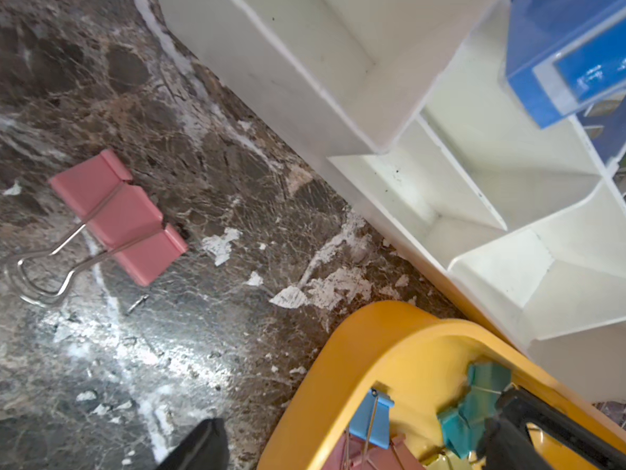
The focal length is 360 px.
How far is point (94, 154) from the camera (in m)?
0.15
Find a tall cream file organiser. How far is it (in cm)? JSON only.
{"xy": [328, 14], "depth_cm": 17.3}
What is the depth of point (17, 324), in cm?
15.1
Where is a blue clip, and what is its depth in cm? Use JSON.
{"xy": [374, 408], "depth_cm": 20.8}
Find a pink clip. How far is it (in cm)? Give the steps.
Location: (113, 206)
Edges: (19, 295), (146, 194)
Apparent size = sqrt((146 - 19)^2 + (295 - 194)^2) = 162 px
True size: about 6.6 cm
Distance = focal length * true size / apparent size = 360 * 6.6 / 162 = 14.7 cm
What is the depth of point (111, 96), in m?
0.15
